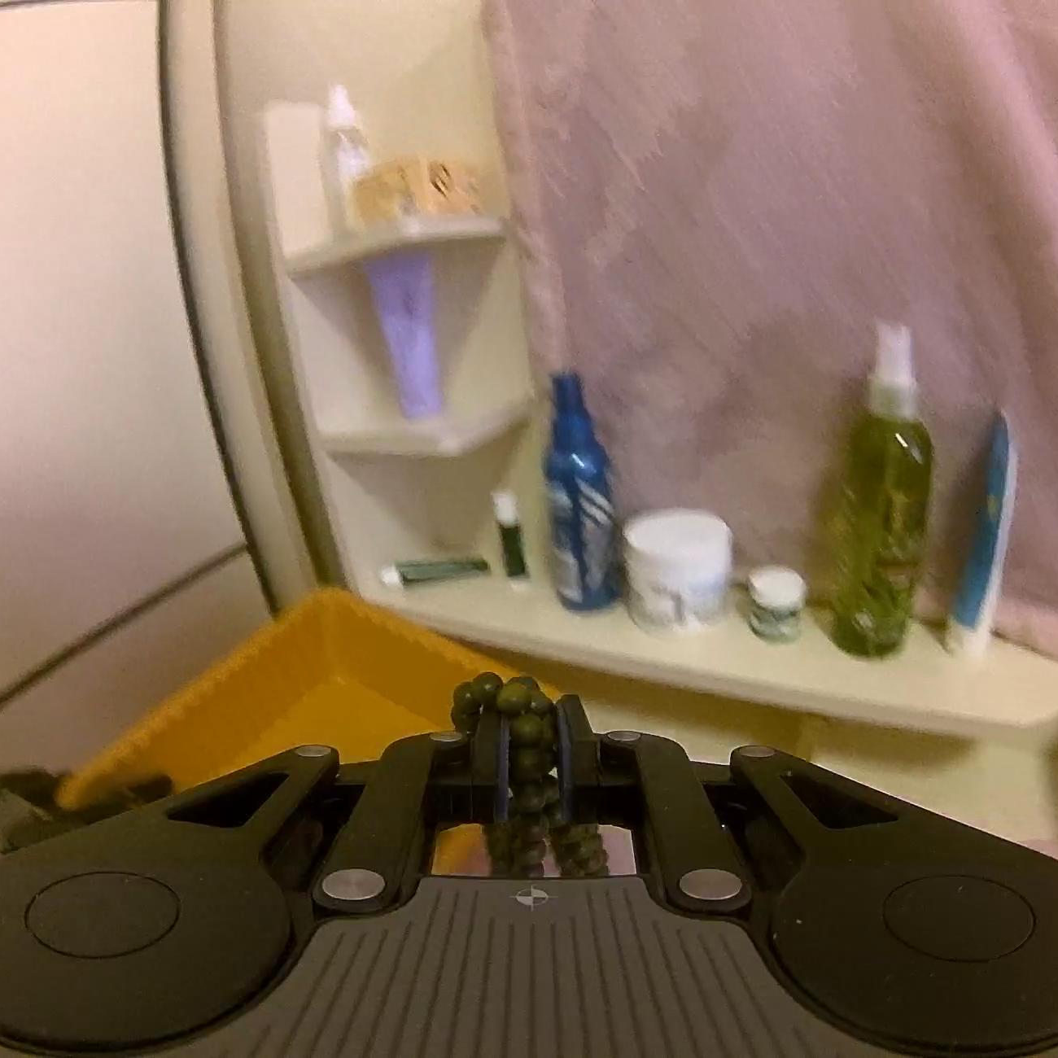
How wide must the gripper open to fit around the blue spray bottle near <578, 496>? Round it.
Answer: 0.04m.
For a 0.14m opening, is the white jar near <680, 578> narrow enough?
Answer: Yep.
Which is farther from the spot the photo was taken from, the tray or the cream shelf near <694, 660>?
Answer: The tray.
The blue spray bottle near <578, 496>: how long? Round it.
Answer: 0.15m.
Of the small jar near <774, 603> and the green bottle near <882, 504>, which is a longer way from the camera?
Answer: The small jar.
